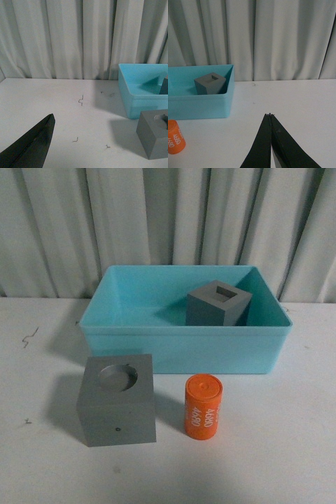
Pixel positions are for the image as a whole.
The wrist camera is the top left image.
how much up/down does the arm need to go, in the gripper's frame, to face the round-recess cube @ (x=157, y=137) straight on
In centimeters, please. down by 17.6
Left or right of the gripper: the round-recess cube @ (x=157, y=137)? right
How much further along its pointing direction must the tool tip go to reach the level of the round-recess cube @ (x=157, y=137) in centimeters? 12.5
